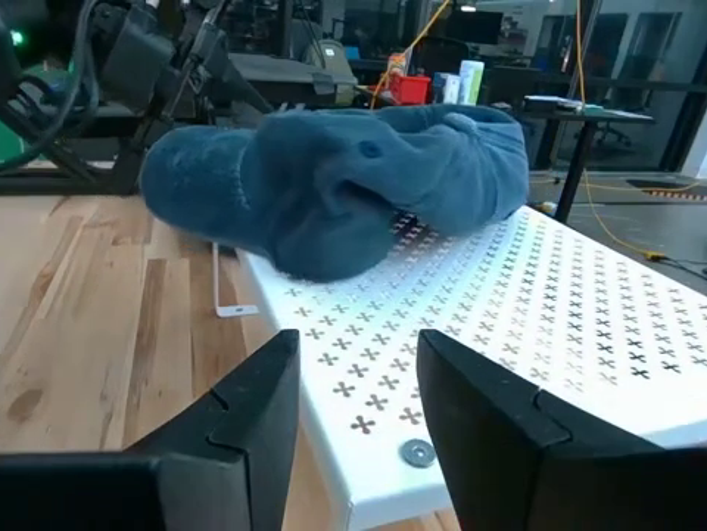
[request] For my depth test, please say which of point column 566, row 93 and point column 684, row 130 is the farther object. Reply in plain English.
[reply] Point column 684, row 130, I'd say.
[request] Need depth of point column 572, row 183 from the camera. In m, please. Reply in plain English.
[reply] 3.24 m from the camera.
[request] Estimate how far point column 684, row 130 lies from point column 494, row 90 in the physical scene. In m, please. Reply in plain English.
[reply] About 2.79 m apart.
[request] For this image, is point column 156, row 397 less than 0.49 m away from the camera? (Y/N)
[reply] Y
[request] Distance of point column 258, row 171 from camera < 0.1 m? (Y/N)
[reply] N
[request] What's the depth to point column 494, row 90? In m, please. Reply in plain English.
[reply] Around 2.68 m.
